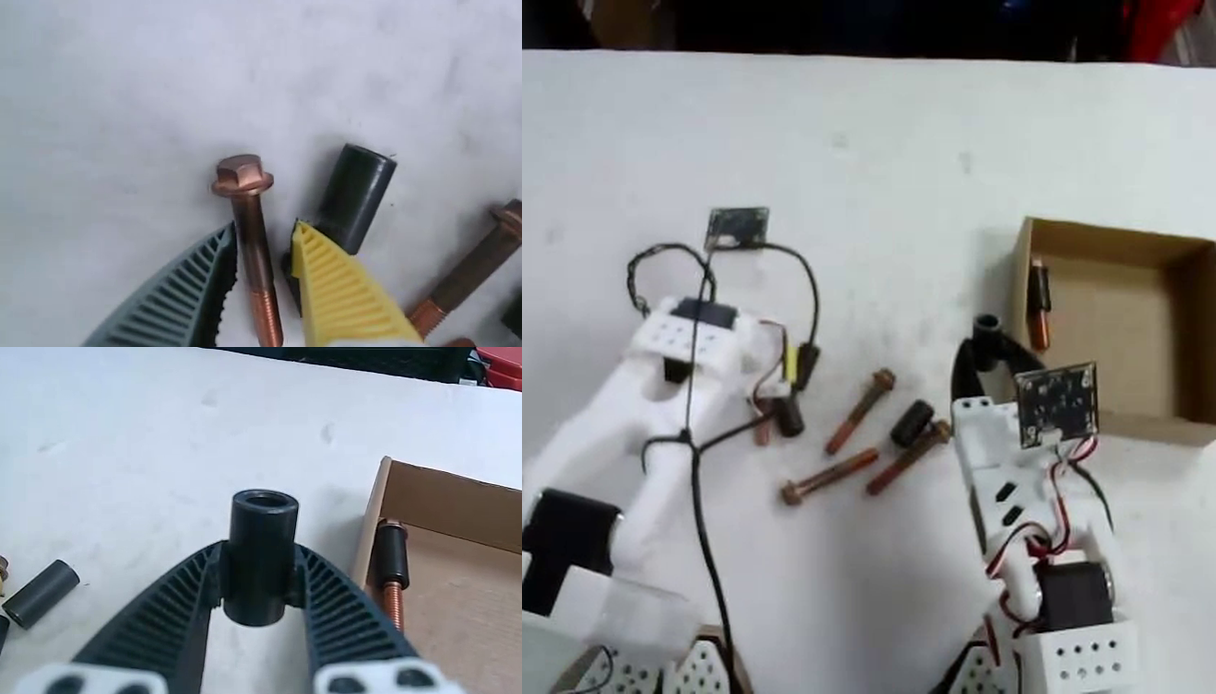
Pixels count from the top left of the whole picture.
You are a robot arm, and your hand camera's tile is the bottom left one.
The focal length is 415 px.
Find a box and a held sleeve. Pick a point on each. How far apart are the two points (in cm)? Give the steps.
Box: pixel (448, 487), depth ≈ 25.1 cm
Held sleeve: pixel (264, 537), depth ≈ 12.0 cm
Difference in the image plane ≈ 10.9 cm
Depth difference = 25.1 - 12.0 = 13.1 cm
Straight-line distance = √(difference in the image plane² + depth difference²) = √(10.9² + 13.1²) = 17.0 cm
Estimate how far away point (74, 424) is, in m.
0.361
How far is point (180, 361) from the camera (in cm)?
45.2
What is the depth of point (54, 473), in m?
0.312
